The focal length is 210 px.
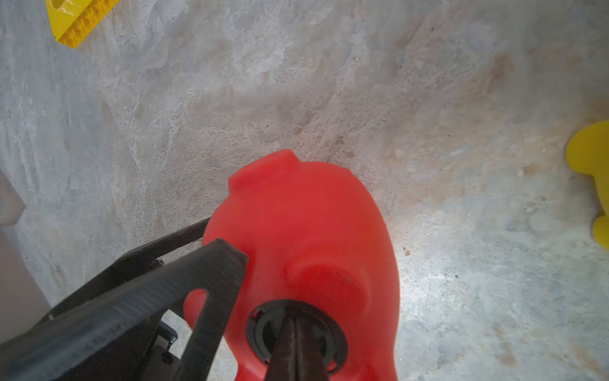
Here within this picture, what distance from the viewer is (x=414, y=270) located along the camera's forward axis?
0.538ft

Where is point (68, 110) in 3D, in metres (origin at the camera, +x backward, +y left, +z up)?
(-0.249, 0.263, 0.100)

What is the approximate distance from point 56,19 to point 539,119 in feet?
1.373

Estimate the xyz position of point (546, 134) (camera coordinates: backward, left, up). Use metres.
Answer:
(-0.133, -0.157, 0.039)

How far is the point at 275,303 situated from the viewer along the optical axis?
82mm

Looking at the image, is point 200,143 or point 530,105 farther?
point 200,143

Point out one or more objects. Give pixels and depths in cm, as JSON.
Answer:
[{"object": "red piggy bank", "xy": [306, 230], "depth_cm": 8.1}, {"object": "black plug", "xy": [260, 329], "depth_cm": 8.8}]

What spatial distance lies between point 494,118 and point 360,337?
0.512ft

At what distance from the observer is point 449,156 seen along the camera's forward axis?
0.488 ft

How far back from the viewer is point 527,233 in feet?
0.464

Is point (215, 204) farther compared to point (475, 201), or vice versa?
point (215, 204)

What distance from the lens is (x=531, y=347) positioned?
0.148 m

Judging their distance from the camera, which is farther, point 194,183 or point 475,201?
point 194,183

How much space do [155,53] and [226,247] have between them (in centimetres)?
22.6

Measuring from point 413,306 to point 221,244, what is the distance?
16.2 cm

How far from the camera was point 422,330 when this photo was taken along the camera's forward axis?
0.167 metres

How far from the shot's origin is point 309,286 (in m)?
0.077

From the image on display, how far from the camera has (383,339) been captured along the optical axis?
8.3 cm
